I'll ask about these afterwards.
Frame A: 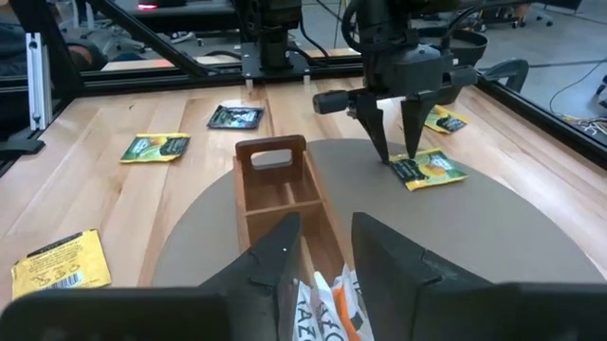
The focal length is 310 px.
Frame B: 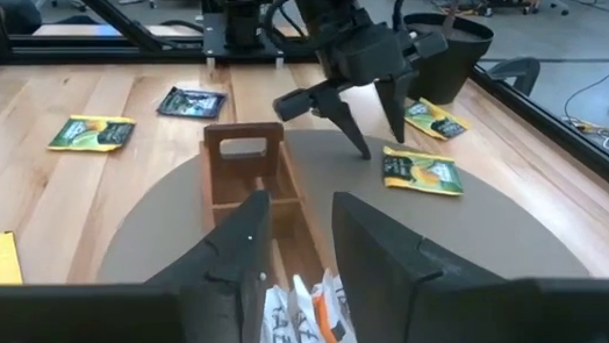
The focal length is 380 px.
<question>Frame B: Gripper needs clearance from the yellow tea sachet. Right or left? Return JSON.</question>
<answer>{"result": "left"}</answer>
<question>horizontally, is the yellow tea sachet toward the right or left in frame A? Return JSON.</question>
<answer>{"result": "left"}</answer>
